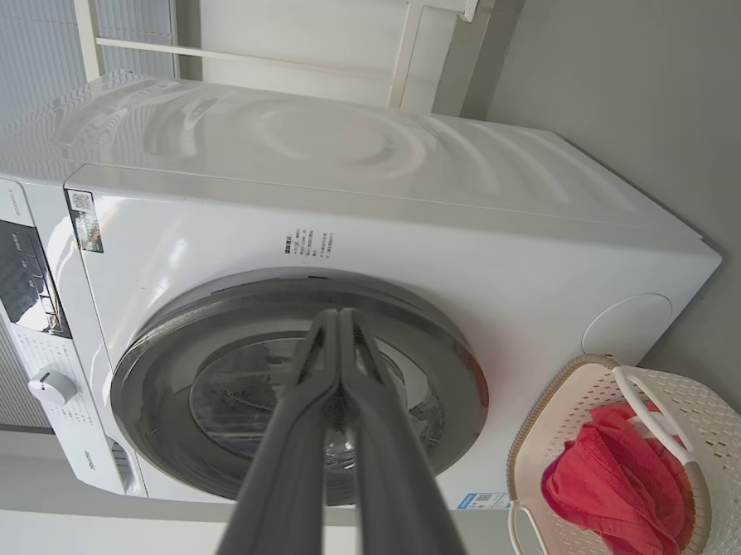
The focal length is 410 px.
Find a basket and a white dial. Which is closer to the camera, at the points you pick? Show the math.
Basket: at (738, 477), depth: about 32.2 cm
White dial: at (52, 388), depth: about 52.8 cm
Depths: 32.2 < 52.8
Closer to the camera: basket
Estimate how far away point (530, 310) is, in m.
0.453
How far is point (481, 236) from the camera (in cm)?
39.9
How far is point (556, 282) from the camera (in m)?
0.431
